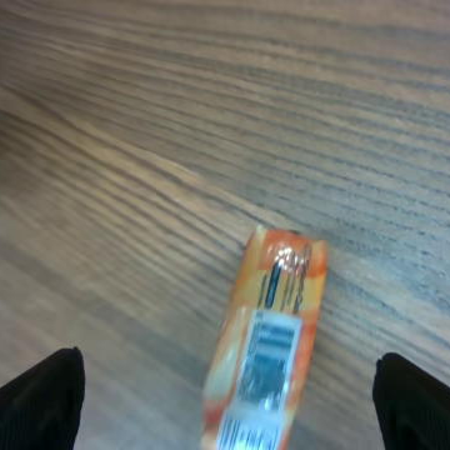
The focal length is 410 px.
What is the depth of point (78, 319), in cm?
19.2
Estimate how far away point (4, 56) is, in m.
0.227
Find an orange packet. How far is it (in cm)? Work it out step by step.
Pixel: (265, 344)
Endpoints: (220, 333), (311, 356)
Apparent size = sqrt((311 - 220)**2 + (356 - 333)**2) = 94 px
Real size ~ 3.0 cm
Distance = focal length * real size / apparent size = 410 * 3.0 / 94 = 13.1 cm
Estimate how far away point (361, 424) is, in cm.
16.3
